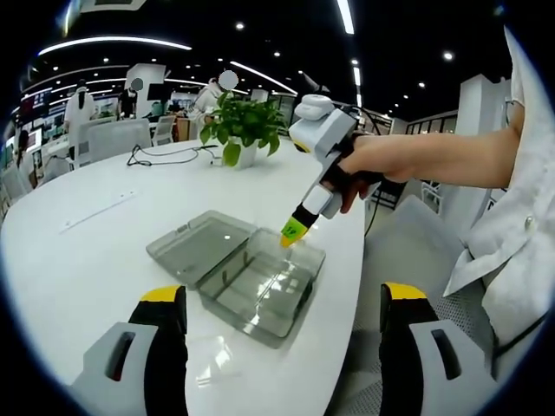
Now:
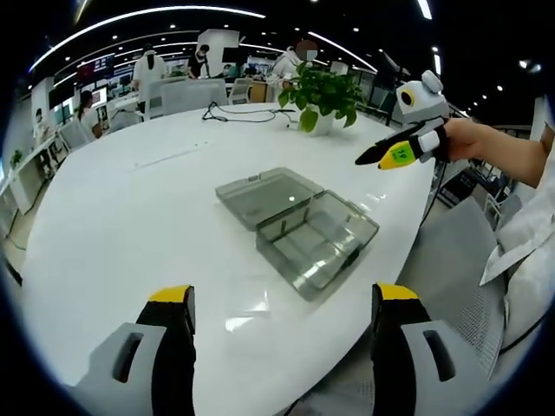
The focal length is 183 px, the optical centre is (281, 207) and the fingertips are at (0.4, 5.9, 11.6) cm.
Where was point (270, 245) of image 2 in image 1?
[215, 302]
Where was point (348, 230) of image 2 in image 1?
[293, 265]
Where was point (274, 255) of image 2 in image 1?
[222, 311]
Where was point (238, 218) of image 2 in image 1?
[175, 277]
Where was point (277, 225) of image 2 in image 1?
[218, 277]
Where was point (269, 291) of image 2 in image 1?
[231, 346]
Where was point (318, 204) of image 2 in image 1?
[255, 244]
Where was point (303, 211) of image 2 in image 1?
[242, 255]
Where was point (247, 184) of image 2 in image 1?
[177, 236]
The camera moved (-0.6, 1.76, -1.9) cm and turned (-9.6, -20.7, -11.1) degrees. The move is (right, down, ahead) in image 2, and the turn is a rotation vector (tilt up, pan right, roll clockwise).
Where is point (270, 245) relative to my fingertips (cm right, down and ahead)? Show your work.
Match in image 1: (215, 302)
Lens distortion: too large to triangulate
Depth by eye ≈ 21.3 cm
Right of the camera ≈ -1.2 cm
Down from the camera ≈ 4.6 cm
Offset = (right, down, depth) − fingertips = (-1.2, 4.6, 21.3) − (0.4, 5.9, 11.6) = (-1.6, -1.3, 9.7) cm
Between the fingers? no
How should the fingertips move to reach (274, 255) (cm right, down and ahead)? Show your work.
Match in image 1: (222, 311)
Lens distortion: too large to triangulate
Depth by eye ≈ 21.4 cm
Right of the camera ≈ -0.9 cm
Down from the camera ≈ 5.8 cm
Offset = (right, down, depth) − fingertips = (-0.9, 5.8, 21.4) − (0.4, 5.9, 11.6) = (-1.3, -0.1, 9.8) cm
Between the fingers? no
